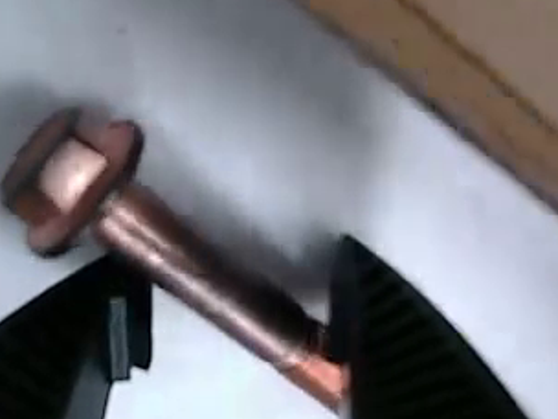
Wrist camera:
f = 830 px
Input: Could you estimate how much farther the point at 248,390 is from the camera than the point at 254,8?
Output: The point at 248,390 is 1.2 inches farther back.
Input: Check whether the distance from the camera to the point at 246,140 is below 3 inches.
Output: No.
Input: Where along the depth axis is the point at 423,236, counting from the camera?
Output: Roughly 4.4 inches.
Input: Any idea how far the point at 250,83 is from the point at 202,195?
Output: Estimated: 0.6 inches.
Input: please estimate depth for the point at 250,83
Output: Close to 3.8 inches.
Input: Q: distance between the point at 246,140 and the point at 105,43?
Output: About 0.8 inches apart.
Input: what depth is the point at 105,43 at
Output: Approximately 3.7 inches.
